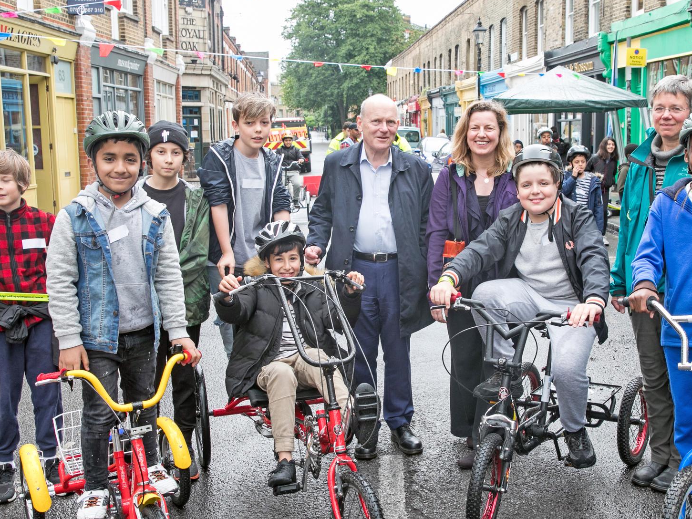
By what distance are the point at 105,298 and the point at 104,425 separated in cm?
55

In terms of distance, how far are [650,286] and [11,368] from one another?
3159 mm

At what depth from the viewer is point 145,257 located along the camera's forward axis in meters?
4.04

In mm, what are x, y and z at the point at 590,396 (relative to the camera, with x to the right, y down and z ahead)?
(1675, 937, 5915)

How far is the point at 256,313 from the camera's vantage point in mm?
4517

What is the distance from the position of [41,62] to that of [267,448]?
14280mm

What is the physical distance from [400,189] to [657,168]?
145 centimetres

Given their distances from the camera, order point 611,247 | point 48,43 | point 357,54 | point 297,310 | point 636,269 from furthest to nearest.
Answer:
point 357,54 > point 48,43 > point 611,247 > point 297,310 > point 636,269

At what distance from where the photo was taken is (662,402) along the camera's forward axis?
14.6ft

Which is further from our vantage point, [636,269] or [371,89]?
[371,89]

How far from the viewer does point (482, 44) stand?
39.3 m

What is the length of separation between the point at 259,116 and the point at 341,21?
2314 inches

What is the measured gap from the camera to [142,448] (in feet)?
11.9

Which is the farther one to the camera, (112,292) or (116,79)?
(116,79)

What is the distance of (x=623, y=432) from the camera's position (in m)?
4.76

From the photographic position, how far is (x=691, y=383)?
3737 millimetres

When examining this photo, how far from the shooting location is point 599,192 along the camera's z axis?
6695mm

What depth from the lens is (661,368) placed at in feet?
14.5

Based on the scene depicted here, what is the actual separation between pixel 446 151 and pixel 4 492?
24529mm

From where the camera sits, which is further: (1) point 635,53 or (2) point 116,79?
(2) point 116,79

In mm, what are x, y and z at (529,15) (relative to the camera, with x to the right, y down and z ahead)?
(6635, -8789, 31501)

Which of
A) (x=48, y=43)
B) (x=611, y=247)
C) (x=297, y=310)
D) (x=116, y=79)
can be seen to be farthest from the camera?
(x=116, y=79)

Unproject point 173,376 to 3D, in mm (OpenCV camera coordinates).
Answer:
(-939, 638, 4849)
